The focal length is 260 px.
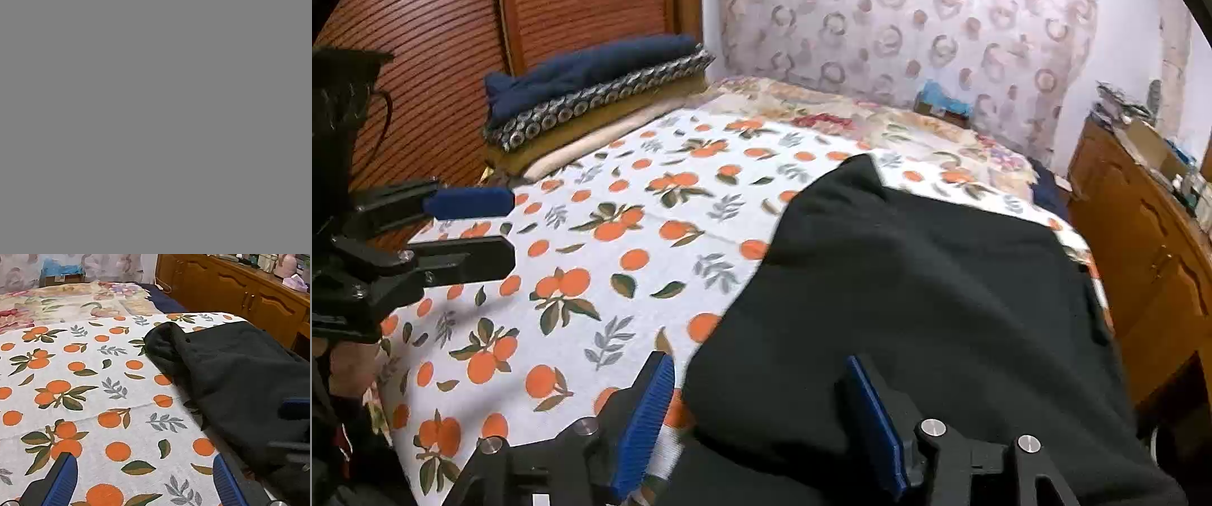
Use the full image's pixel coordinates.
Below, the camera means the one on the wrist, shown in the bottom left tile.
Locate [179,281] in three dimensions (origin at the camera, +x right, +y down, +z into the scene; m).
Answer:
(0.198, -0.776, 1.920)

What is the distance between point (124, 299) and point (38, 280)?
3.172ft

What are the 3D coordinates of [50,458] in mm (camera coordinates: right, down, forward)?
(-81, 60, 181)

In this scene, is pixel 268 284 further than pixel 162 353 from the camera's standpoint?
Yes

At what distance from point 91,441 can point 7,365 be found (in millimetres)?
149

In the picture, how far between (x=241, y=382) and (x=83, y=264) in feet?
6.256

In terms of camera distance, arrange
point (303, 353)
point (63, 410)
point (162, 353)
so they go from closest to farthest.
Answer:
point (63, 410), point (162, 353), point (303, 353)

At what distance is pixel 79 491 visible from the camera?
0.539 feet

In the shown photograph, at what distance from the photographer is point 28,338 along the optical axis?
1.034 feet

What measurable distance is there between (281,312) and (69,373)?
4.195 ft

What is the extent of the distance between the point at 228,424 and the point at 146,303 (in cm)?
106.5

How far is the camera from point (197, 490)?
183 mm

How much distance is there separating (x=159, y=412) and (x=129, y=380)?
0.053 m

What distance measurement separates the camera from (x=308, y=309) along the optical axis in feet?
3.569

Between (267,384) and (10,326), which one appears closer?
(267,384)

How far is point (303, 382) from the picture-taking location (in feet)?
0.839

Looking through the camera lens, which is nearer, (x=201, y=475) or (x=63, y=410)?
(x=201, y=475)

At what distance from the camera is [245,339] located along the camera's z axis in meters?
0.375

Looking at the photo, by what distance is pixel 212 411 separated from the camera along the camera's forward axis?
0.238 meters

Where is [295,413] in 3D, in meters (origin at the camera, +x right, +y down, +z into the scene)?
(0.130, 0.029, 0.210)

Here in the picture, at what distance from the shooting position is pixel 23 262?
156.9 cm

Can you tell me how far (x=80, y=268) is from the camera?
1.733m

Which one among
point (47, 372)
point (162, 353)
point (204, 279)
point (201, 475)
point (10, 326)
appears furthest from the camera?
point (204, 279)
